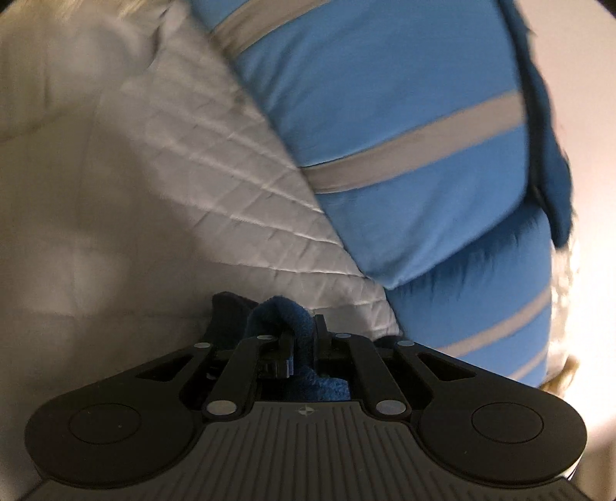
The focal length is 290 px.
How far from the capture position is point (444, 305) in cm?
42.5

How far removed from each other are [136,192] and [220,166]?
3.30 inches

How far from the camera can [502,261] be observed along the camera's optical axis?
1.239 ft

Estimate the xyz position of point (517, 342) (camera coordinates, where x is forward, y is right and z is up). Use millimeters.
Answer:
(463, 440, -172)

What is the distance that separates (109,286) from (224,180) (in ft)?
0.428

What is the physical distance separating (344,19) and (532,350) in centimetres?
70.8

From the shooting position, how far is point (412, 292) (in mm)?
433

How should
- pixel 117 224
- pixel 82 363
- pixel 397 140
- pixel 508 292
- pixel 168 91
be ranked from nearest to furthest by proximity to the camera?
pixel 82 363
pixel 117 224
pixel 168 91
pixel 397 140
pixel 508 292

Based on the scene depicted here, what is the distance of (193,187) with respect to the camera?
0.646ft

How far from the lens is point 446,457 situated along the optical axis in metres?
0.042

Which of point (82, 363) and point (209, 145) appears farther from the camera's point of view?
point (209, 145)

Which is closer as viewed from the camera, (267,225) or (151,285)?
(151,285)

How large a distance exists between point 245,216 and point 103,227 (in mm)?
123

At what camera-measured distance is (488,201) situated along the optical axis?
1.087 feet

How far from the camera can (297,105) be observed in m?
0.267

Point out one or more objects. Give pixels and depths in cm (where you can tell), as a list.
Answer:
- quilted grey bedspread (216, 185): 21.7 cm
- dark blue cloth (547, 162)
- blue fleecy garment (283, 310): 13.3 cm

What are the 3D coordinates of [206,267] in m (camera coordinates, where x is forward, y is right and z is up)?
(0.193, -0.070, -0.005)

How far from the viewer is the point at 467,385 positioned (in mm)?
64
